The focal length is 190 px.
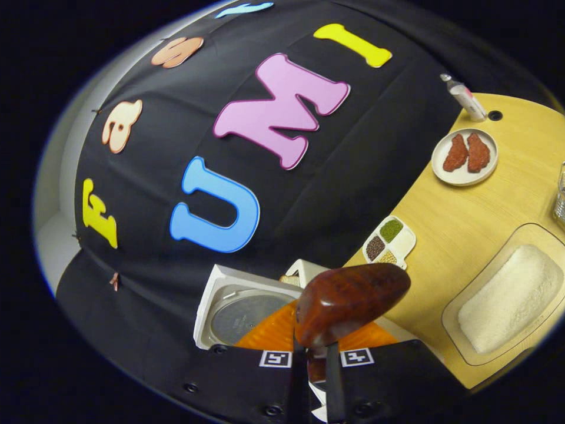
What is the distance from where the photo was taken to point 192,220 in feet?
2.00

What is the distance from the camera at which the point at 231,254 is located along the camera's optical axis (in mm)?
649

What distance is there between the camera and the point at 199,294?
2.427 feet

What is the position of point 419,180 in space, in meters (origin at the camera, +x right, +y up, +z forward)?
(0.413, 0.116, 0.456)

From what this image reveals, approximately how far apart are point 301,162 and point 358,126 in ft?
0.73

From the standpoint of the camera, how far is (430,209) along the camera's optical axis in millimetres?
376

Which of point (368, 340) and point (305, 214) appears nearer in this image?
point (368, 340)

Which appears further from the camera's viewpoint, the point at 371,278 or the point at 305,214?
the point at 305,214

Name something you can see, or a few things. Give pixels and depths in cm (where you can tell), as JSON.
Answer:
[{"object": "cooker lid", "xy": [244, 314]}, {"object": "spoon", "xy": [350, 300], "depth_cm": 5.5}]

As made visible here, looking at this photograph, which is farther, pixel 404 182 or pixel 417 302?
pixel 404 182

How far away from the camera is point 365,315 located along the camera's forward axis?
54 mm

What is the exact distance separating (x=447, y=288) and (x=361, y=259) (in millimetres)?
322

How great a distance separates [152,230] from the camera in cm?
62.8

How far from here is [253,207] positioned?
23.22 inches

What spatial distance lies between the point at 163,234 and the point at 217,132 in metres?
0.47

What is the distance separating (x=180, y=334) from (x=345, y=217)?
42.94 inches

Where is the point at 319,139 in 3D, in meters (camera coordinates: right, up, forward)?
(0.102, 0.248, 0.515)

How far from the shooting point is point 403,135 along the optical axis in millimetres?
492
